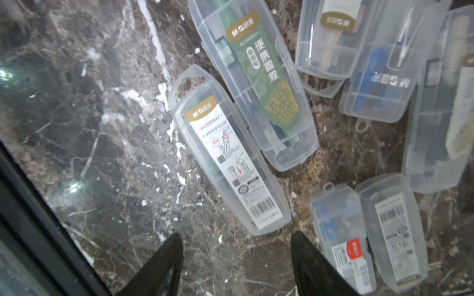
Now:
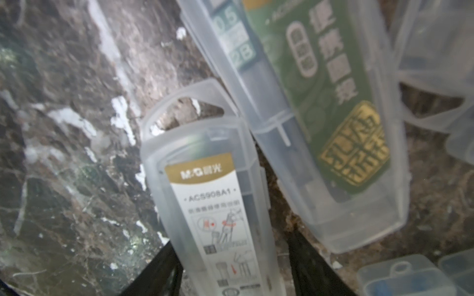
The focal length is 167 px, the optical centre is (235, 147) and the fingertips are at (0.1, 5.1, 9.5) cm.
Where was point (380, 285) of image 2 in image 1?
[320, 204]
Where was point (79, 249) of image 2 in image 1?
[122, 189]
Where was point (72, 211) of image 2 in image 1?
[122, 158]
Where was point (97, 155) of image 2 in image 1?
[145, 118]
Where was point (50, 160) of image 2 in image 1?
[116, 122]
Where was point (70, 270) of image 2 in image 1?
[112, 208]
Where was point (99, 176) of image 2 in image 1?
[144, 132]
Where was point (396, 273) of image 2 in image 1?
[327, 192]
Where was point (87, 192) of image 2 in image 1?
[135, 143]
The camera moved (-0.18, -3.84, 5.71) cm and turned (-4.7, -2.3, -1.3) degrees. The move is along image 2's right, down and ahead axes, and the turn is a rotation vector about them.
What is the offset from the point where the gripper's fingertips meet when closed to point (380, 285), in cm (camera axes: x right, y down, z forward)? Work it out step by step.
Same point in image 1: (320, 204)
Lens distortion: small
Without the rotation = (320, 204) rotated by (4.7, 2.3, 1.3) degrees = (325, 192)
Parallax in y = 192 - 285 = -93 px
Pixels from centre = 192 - 147 = 45 px
Depth = (focal length × move down - pixels from centre × move ahead) / parallax = (167 × (-3.84) - 45 × 5.71) / (-93) = (-641.28 - 256.95) / (-93) = -898.23 / (-93) = 9.7 cm
Right of the camera ≈ 8.4 cm
Down from the camera ≈ 7.5 cm
From the fingertips = (right, down, depth) - fingertips = (8.4, 7.5, 9.7) - (0.1, 5.1, 9.5) = (8.3, 2.4, 0.2) cm
Between the fingers? no
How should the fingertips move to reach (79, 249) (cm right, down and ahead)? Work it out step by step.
Same point in image 1: (122, 189)
Lens distortion: small
Without the rotation = (122, 189) rotated by (4.7, 2.3, 1.3) degrees = (132, 171)
Parallax in y = 171 - 249 = -78 px
Pixels from centre = 171 - 147 = 24 px
Depth = (focal length × move down - pixels from centre × move ahead) / parallax = (167 × (-3.84) - 24 × 5.71) / (-78) = (-641.28 - 137.04) / (-78) = -778.32 / (-78) = 10.0 cm
Right of the camera ≈ -9.4 cm
Down from the camera ≈ 5.7 cm
From the fingertips = (right, down, depth) - fingertips = (-9.4, 5.7, 10.0) - (0.1, 5.1, 9.5) = (-9.5, 0.6, 0.5) cm
Between the fingers? no
